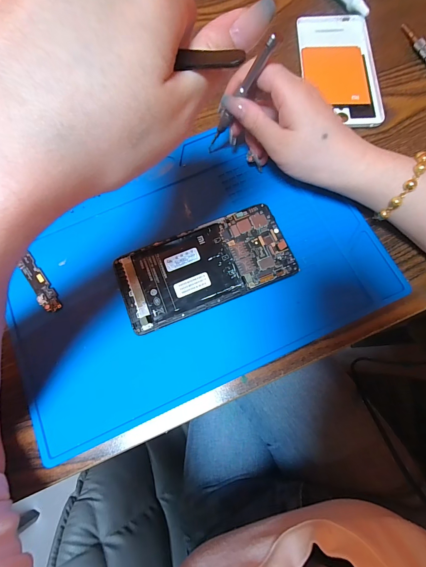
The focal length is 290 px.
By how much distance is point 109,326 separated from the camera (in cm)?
24.5

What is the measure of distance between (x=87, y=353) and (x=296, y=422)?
0.26 meters

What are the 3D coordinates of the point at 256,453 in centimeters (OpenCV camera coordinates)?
(6.2, 24.4, 40.7)

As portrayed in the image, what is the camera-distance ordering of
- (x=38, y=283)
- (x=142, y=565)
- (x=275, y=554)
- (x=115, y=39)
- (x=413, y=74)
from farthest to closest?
(x=142, y=565)
(x=413, y=74)
(x=38, y=283)
(x=275, y=554)
(x=115, y=39)

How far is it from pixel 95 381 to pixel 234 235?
0.551 feet

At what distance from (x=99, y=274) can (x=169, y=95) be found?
187mm

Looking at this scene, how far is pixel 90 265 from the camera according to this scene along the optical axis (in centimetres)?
26.4

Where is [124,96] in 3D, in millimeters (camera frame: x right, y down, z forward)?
(-29, -61, 97)

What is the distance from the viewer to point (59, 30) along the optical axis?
0.295 feet

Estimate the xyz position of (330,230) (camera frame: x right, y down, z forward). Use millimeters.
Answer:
(107, -48, 262)

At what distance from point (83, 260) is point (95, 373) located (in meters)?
0.10

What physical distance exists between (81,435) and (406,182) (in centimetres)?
31.1

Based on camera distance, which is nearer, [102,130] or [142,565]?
[102,130]

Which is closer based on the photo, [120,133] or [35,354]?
[120,133]

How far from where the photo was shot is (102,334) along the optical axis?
244mm

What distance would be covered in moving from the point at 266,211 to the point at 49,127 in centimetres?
19.6

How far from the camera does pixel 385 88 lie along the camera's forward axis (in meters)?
0.31

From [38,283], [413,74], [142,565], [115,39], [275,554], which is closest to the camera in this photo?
[115,39]

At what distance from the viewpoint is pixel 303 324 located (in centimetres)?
23.8

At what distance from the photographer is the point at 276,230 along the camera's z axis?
0.26 metres

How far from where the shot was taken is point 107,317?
0.25 meters

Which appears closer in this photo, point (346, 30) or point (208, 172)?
point (208, 172)

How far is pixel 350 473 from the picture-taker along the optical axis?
0.34 meters
